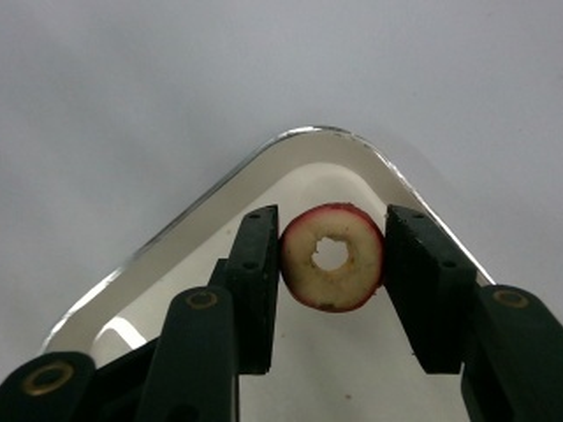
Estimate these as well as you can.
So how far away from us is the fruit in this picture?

8.7 cm

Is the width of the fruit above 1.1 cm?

Yes

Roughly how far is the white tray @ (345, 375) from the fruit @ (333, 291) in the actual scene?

6.3 cm

